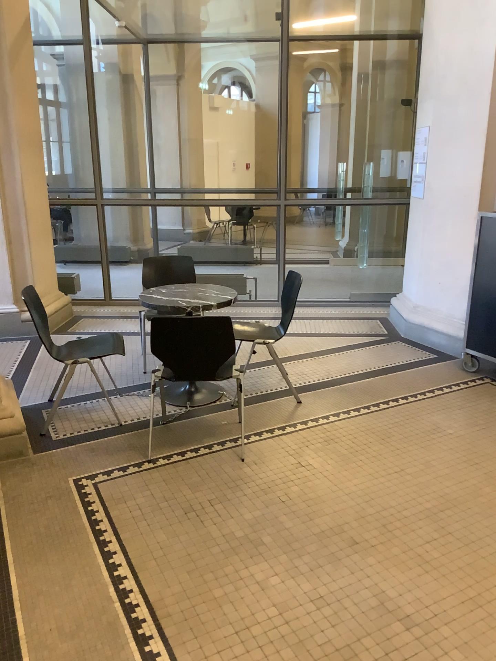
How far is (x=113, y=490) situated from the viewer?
2.67m

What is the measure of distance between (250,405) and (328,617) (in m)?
1.77

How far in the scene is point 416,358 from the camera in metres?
4.42

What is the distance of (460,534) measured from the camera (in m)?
2.33

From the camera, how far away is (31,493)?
104 inches

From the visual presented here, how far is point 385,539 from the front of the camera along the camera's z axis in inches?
90.9

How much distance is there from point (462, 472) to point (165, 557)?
1.55m

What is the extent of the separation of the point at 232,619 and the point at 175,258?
3.10m

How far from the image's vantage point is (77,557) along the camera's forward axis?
7.25 feet

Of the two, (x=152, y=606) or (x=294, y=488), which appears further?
(x=294, y=488)

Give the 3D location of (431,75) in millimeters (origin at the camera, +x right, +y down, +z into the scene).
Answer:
(1445, -1947, 4305)

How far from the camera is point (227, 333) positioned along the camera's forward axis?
9.32 ft

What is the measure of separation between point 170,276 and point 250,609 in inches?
114

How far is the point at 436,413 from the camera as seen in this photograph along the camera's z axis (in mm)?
3484

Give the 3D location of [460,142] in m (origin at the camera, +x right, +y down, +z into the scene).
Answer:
(1.66, -1.42, 4.29)

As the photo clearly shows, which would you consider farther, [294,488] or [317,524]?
[294,488]

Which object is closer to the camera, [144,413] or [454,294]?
[144,413]

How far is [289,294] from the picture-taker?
3602 millimetres

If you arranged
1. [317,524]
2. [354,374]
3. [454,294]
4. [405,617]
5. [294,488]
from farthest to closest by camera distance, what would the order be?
[454,294] > [354,374] > [294,488] > [317,524] > [405,617]

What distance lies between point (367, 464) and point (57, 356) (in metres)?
1.94

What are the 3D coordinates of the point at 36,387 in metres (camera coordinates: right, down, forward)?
(-1.47, 0.45, 3.84)

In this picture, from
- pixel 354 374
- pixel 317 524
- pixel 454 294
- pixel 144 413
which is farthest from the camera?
pixel 454 294

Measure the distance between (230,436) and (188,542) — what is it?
37.6 inches
